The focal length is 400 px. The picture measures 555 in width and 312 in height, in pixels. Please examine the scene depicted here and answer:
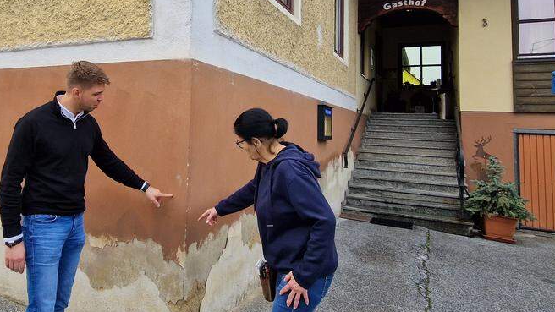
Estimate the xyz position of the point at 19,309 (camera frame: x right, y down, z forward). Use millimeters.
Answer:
(-2205, 1314, 2934)

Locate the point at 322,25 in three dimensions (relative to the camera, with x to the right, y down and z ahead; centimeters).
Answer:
(57, -189, 622)

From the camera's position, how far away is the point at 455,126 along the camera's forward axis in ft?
32.1

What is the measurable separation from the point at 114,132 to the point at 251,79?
1.39 metres

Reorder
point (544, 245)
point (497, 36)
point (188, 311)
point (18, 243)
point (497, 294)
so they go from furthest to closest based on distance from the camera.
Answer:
1. point (497, 36)
2. point (544, 245)
3. point (497, 294)
4. point (188, 311)
5. point (18, 243)

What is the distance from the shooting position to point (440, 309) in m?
4.04

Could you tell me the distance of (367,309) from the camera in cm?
386

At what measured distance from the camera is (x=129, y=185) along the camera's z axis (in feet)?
8.07

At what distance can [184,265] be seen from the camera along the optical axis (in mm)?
2662

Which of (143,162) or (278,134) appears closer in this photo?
(278,134)

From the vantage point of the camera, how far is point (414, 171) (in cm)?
860

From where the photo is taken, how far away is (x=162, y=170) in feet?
8.95

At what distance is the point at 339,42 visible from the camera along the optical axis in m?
8.08

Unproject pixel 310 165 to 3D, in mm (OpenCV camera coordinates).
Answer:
(134, 49, 1966)

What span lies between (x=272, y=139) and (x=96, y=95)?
0.98 m

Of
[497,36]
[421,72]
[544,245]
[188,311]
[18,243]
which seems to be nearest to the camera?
[18,243]

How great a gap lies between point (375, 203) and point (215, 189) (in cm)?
539

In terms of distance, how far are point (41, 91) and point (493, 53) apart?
884 cm

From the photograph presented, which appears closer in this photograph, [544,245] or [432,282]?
[432,282]

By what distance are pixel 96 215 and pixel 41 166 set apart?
1.08 metres

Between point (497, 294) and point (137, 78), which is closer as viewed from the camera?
point (137, 78)

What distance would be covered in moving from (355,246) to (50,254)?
4.71 m

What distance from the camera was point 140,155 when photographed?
2809 millimetres
